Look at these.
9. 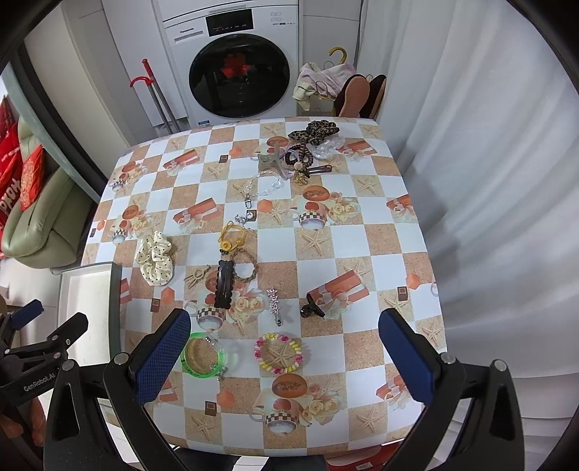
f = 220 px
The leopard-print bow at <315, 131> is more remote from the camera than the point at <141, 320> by 12 cm.
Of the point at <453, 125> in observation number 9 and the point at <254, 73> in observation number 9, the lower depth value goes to the point at <453, 125> in observation number 9.
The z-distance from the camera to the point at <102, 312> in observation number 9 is 33 cm.
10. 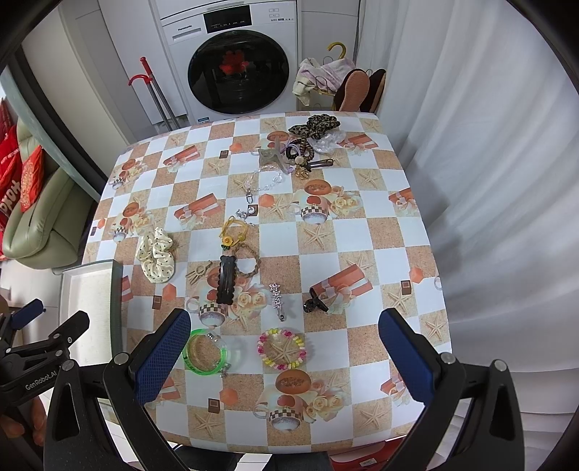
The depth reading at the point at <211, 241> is 39 cm.
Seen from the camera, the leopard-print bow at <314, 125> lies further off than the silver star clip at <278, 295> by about 11 cm.
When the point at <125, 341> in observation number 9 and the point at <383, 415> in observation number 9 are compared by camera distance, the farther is the point at <125, 341> in observation number 9.
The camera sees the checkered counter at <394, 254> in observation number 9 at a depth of 38 cm.
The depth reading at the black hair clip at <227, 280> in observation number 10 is 35 cm.
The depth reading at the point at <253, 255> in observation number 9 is 38 cm.
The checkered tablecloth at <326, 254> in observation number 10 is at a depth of 37 cm.
